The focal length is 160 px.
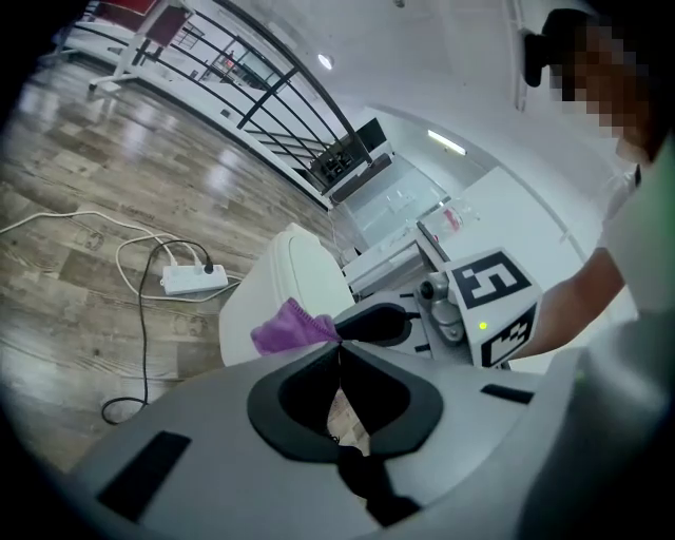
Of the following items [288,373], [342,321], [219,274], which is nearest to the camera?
[288,373]

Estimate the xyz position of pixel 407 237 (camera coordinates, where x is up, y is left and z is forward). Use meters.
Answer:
(0.149, -0.386, 0.843)

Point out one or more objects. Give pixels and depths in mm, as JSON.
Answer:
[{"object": "cloth", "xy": [287, 326], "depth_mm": 133}]

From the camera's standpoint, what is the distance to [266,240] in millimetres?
896

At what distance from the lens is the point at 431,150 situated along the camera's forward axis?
10.586ft

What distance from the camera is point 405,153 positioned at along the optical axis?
403.3cm

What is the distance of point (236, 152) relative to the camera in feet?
3.767

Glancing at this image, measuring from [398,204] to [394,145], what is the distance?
7.255 ft

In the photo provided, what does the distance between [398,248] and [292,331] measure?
832mm

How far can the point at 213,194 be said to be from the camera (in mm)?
709

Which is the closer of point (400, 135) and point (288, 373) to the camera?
point (288, 373)

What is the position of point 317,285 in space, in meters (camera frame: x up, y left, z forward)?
(-0.041, 0.039, 0.309)

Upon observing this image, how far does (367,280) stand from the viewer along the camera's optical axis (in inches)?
54.93

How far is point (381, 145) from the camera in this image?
4243mm

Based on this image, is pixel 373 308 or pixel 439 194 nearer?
pixel 373 308

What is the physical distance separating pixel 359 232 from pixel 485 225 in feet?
9.497

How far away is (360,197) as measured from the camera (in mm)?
4564

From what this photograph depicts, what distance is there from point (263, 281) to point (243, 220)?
70.7 cm
